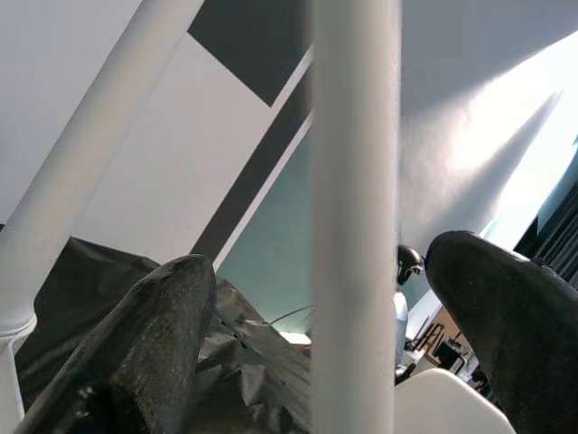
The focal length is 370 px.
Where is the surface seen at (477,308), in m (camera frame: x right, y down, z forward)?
(0.040, 0.020, 0.081)

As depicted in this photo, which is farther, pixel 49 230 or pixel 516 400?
pixel 49 230

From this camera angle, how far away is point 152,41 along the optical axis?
218 mm

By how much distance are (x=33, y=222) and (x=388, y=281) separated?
221 mm

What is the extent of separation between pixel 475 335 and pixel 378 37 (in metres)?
0.066

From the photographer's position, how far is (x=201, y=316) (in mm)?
85

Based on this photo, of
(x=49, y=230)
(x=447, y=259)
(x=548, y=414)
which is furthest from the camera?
(x=49, y=230)

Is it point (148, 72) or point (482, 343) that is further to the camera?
point (148, 72)

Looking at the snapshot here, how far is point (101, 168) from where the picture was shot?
8.78 inches

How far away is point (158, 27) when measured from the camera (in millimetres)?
218

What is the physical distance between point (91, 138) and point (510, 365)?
0.228m

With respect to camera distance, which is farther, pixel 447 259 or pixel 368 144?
pixel 447 259

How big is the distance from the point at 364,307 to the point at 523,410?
3.5 centimetres

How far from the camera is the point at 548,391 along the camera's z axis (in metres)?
0.062

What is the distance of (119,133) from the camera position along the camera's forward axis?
0.735 ft

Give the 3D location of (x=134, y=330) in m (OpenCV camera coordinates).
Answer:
(-0.028, 0.019, 0.062)

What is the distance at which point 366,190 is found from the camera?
0.064 meters

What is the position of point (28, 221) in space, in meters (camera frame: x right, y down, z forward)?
(-0.154, 0.002, 0.209)

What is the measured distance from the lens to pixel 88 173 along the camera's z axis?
0.218 metres

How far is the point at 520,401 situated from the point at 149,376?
2.64 inches

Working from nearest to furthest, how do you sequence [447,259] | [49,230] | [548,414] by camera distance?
[548,414] → [447,259] → [49,230]

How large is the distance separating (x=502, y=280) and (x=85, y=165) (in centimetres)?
22.4

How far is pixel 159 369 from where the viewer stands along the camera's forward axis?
0.065 m
